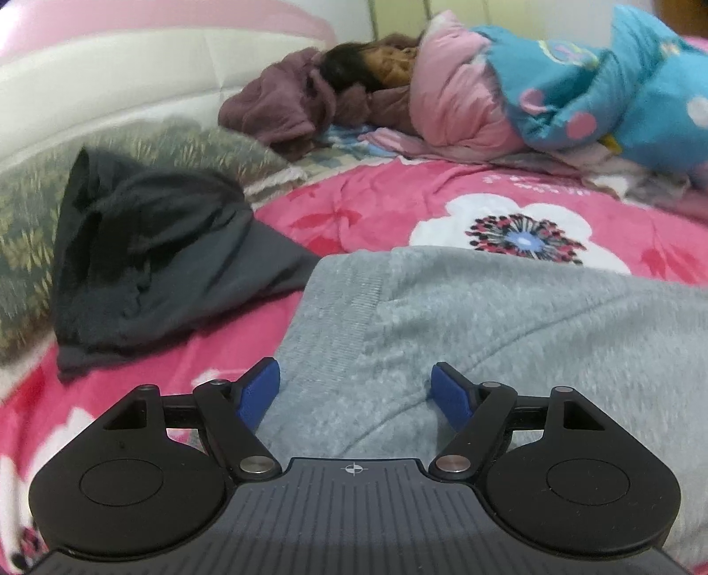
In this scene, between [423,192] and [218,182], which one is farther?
[423,192]

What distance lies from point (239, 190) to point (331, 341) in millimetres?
331

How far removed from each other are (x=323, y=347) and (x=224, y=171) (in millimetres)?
323

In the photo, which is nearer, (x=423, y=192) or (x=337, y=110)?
(x=423, y=192)

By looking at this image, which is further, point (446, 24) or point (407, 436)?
point (446, 24)

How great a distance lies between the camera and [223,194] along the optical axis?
14.71 inches

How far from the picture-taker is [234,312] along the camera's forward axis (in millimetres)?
248

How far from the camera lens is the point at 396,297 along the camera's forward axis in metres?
0.19

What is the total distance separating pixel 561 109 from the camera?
16.70 inches

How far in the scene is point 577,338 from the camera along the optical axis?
6.31 inches

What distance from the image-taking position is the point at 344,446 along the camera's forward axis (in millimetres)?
120

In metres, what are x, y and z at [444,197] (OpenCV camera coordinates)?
(0.122, -0.129, 0.433)

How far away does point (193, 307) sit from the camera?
8.55 inches

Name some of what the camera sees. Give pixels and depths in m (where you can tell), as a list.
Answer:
- person (363, 71): 0.638 m
- crumpled dark grey garment (146, 266): 0.265 m
- white headboard (111, 89): 0.408 m
- grey fleecy garment (487, 319): 0.181 m
- pink flowered bedspread (376, 199): 0.446 m
- green patterned pillow (27, 221)

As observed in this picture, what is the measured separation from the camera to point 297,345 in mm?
168

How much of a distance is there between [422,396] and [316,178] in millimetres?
494

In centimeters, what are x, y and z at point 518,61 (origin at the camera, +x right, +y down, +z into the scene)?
(29.5, -41.5, 43.7)

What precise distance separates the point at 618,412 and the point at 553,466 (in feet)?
0.39
